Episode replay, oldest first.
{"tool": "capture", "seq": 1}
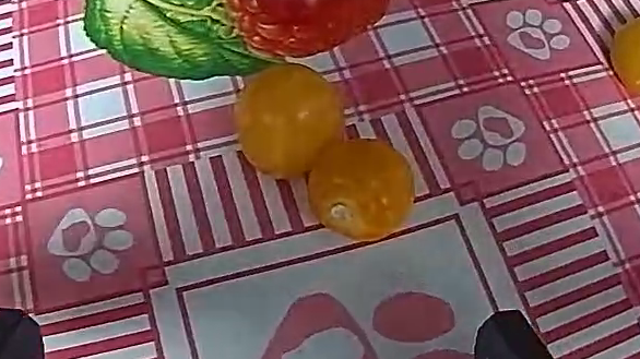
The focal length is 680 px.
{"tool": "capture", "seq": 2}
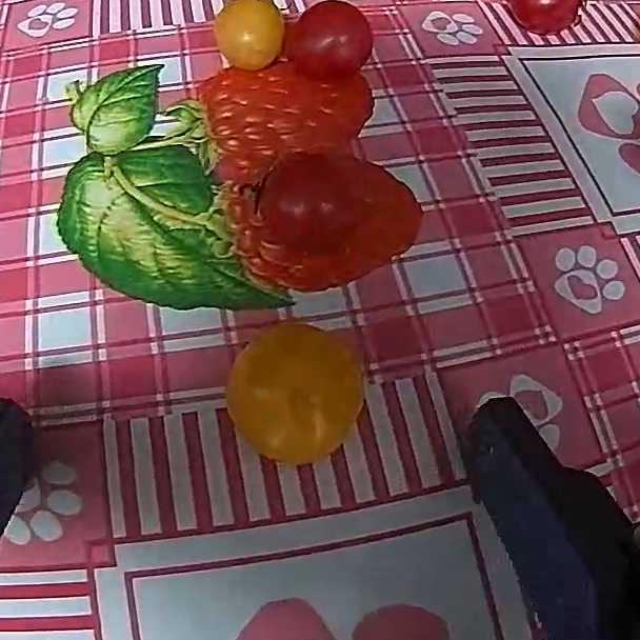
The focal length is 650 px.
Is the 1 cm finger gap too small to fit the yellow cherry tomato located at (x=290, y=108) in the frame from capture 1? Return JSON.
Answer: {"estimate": true}
